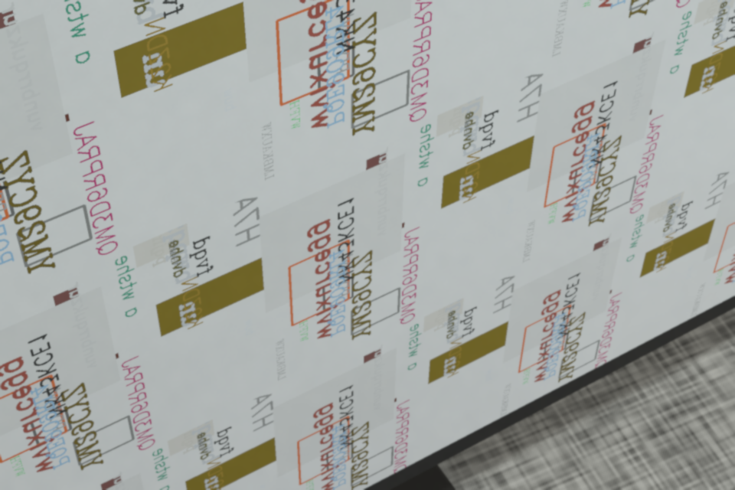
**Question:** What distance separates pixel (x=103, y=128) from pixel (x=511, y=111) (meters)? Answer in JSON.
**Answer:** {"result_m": 0.126}

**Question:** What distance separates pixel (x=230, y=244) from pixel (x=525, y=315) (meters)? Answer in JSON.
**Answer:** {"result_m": 0.144}

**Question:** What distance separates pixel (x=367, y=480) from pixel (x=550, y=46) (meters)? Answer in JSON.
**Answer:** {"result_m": 0.185}

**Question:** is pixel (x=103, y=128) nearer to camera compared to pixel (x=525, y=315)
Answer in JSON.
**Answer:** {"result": true}

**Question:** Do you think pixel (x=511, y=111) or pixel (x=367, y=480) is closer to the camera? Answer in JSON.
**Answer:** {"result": "pixel (x=511, y=111)"}

